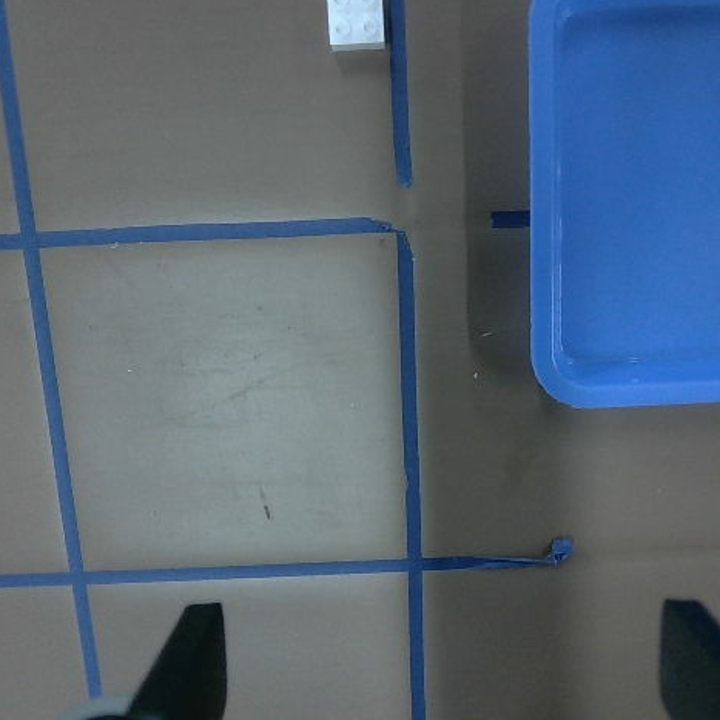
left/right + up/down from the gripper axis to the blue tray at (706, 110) right 18.3 cm / up 17.7 cm
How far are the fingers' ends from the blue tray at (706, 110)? about 39.3 cm
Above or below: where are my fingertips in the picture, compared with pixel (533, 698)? above
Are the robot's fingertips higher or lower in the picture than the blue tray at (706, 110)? lower
